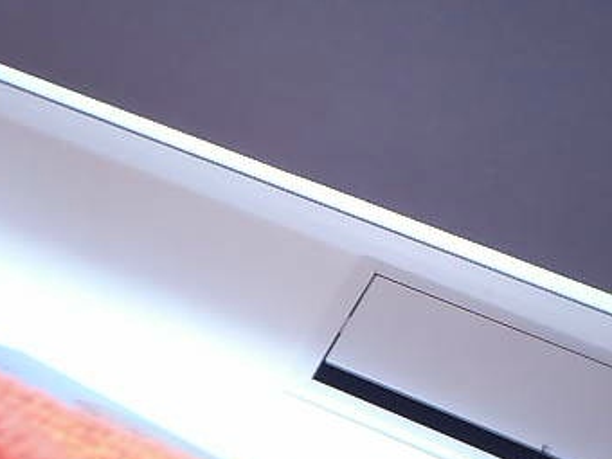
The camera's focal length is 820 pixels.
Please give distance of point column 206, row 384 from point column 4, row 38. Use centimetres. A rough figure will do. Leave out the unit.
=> 28
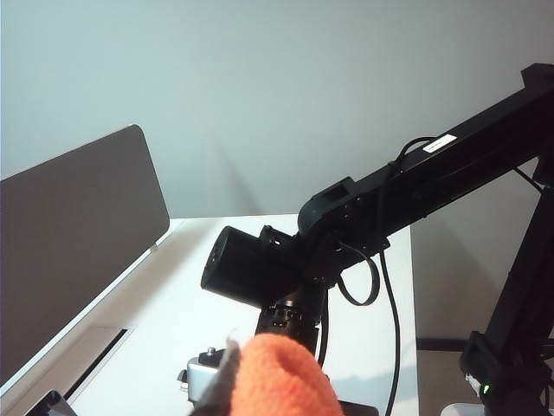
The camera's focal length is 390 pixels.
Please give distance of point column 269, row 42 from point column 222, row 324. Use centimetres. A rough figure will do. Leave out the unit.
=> 86
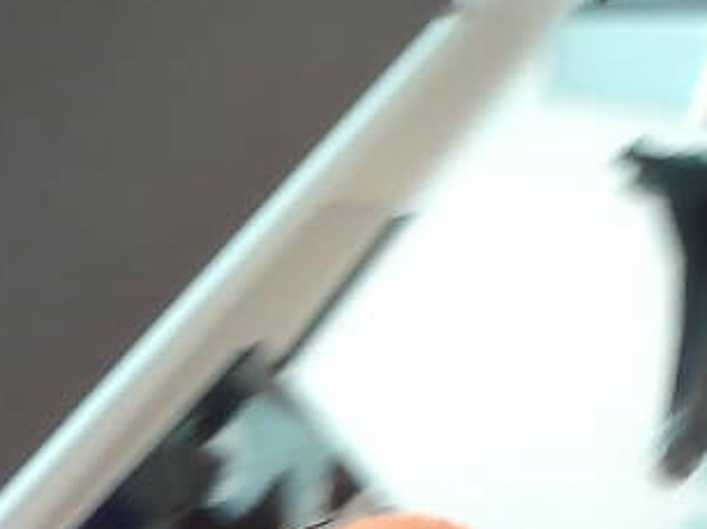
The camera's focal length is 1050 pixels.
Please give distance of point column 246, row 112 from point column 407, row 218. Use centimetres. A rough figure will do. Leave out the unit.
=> 16
